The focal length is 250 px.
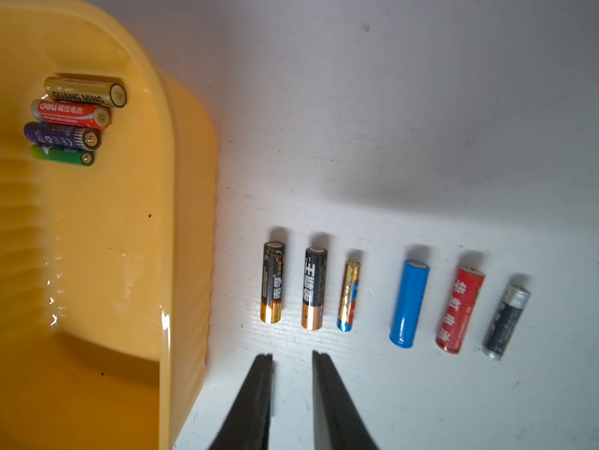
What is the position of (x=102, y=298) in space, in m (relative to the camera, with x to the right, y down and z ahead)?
(-0.155, 0.054, 0.190)

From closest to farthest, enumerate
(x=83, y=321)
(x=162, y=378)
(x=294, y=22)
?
(x=162, y=378)
(x=294, y=22)
(x=83, y=321)

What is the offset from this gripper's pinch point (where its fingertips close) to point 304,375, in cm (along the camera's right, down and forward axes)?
(0.7, 5.0, 8.6)

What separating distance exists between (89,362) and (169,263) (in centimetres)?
17.9

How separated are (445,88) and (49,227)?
283mm

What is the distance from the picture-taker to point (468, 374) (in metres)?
0.167

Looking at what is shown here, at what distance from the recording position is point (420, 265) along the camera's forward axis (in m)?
0.151

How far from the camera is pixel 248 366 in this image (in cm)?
18.6

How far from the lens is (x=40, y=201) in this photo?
0.586 ft

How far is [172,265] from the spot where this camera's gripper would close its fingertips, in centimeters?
6.2

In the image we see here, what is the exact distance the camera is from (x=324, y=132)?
0.150 metres

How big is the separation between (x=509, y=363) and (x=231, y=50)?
245 mm

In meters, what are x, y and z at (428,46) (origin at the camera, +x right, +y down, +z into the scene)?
(0.068, -0.088, 0.136)

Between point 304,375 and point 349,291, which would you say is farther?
point 304,375

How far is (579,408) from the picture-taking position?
0.162 m

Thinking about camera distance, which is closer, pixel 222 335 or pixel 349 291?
pixel 349 291

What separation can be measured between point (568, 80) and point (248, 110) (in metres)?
0.167

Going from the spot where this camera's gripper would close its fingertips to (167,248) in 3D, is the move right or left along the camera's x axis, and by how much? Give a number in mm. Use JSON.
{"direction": "left", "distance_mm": 52}

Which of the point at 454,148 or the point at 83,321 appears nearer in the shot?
the point at 454,148

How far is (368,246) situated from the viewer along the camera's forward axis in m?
0.159

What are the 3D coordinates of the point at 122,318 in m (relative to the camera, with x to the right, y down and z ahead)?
(-0.139, 0.068, 0.191)

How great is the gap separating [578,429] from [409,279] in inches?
5.52

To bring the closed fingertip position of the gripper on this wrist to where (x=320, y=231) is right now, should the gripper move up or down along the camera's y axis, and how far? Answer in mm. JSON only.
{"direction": "up", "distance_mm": 46}

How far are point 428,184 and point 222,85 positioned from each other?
0.134 m

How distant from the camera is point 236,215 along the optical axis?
16.6 cm

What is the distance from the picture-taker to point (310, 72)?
145 mm

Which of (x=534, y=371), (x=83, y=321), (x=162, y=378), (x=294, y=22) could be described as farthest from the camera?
(x=83, y=321)
